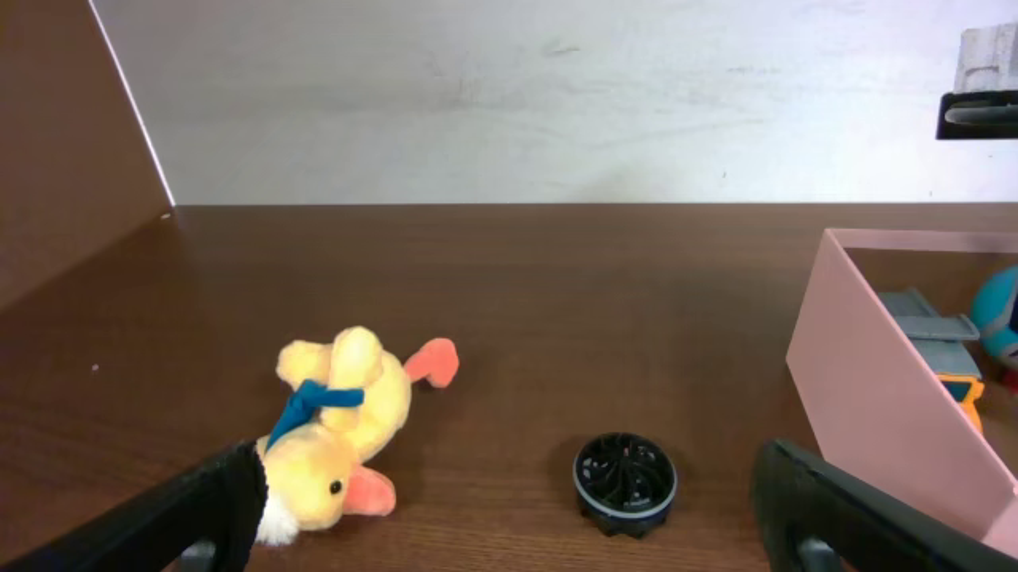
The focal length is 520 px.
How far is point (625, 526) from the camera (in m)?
0.253
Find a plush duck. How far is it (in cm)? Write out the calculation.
Location: (347, 378)
Opposite edges: (328, 526), (374, 336)
Size in the image = √((374 - 328)² + (526 - 336)²) = 195 px
Physical size ≈ 9.6 cm
Distance = focal length · physical size / size in the image = 520 · 9.6 / 195 = 25.6 cm
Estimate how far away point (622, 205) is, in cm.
60.9
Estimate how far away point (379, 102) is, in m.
0.585
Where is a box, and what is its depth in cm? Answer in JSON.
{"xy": [896, 431], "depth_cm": 22.0}
